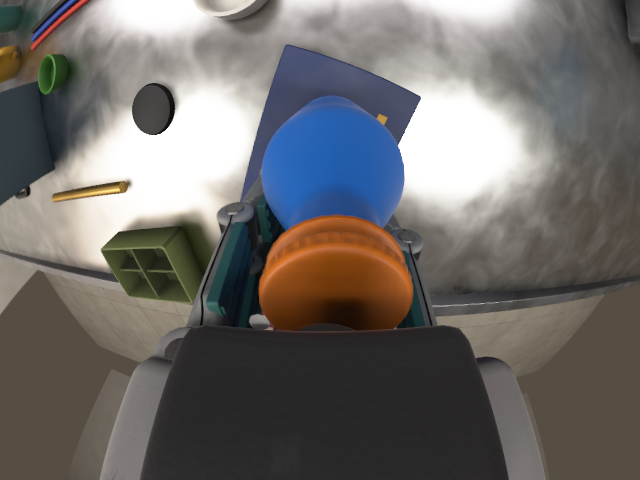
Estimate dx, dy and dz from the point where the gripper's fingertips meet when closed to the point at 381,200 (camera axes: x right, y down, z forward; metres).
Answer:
(0.014, 0.003, -0.067)

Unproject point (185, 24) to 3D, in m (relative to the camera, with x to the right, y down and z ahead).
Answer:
(-0.122, -0.196, 0.147)

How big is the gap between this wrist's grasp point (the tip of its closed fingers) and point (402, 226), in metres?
0.149

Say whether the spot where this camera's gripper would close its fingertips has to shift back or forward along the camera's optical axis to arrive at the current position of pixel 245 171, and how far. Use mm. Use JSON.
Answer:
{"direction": "forward", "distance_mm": 99}

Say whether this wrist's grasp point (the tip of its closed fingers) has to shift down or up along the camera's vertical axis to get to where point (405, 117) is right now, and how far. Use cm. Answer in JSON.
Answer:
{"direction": "up", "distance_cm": 8.9}

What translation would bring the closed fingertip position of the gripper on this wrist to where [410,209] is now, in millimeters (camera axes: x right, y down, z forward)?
(90, -18, 111)

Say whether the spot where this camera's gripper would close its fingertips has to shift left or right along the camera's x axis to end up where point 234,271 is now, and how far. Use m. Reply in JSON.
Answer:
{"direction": "left", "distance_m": 0.027}

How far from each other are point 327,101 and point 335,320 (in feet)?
0.303

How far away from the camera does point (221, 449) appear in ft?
0.044

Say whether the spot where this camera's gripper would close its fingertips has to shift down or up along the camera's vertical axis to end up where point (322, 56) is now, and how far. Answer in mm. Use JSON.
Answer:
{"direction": "up", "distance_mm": 132}

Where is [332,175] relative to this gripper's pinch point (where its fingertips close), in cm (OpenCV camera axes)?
(0.1, -0.3, -7.2)

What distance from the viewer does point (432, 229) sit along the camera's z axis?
0.834 ft

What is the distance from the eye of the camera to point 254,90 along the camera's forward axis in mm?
187

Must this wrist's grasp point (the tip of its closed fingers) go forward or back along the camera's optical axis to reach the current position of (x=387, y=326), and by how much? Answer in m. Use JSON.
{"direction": "back", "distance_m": 0.087}

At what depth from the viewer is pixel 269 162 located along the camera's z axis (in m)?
0.080

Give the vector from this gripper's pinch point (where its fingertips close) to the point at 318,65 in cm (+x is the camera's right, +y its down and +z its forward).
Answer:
(-0.3, -12.5, 3.5)

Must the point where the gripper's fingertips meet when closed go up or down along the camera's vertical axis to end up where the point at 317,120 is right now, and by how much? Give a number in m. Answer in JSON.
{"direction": "up", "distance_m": 0.024}

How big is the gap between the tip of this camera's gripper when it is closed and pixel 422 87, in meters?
0.151

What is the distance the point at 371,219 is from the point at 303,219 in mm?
14
